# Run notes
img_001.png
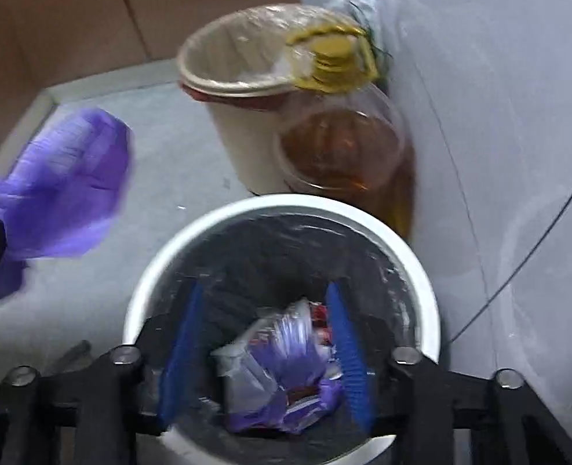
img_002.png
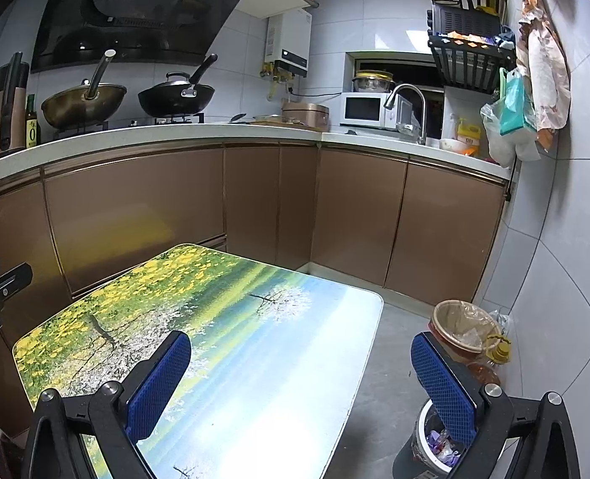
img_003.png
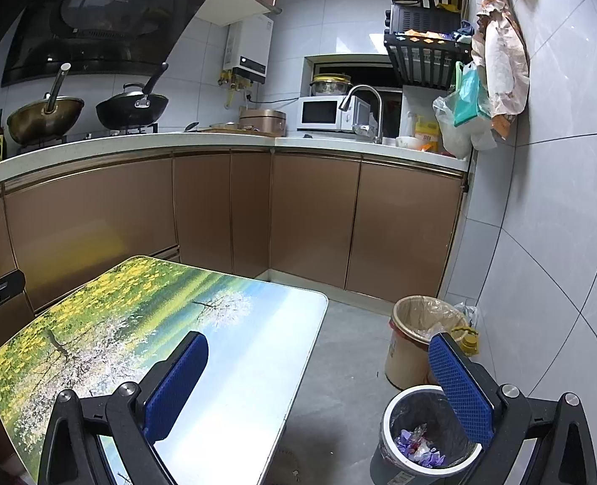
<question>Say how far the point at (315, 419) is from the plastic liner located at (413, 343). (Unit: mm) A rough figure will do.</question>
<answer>Roughly 388 mm</answer>
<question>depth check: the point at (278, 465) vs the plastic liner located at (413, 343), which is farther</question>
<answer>The plastic liner located at (413, 343)</answer>
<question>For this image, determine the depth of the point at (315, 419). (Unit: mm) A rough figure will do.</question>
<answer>Roughly 668 mm</answer>
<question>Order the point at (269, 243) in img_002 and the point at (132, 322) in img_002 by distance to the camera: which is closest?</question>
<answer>The point at (132, 322) in img_002</answer>
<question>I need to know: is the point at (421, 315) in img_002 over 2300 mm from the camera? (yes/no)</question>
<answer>No</answer>
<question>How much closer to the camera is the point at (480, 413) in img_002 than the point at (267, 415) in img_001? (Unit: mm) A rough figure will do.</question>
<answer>267 mm</answer>
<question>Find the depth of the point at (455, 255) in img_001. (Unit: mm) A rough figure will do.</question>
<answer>Roughly 281 mm</answer>
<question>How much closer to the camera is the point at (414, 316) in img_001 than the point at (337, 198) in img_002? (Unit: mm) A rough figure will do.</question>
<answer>1010 mm</answer>
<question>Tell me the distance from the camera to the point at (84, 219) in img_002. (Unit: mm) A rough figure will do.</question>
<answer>Roughly 479 mm</answer>
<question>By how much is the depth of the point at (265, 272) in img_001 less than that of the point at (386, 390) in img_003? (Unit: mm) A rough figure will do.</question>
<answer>400 mm</answer>
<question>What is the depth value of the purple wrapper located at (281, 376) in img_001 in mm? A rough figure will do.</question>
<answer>Roughly 353 mm</answer>
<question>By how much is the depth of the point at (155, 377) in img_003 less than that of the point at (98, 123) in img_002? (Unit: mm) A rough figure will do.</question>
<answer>554 mm</answer>
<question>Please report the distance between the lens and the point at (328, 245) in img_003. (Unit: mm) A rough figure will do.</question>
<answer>Roughly 1247 mm</answer>
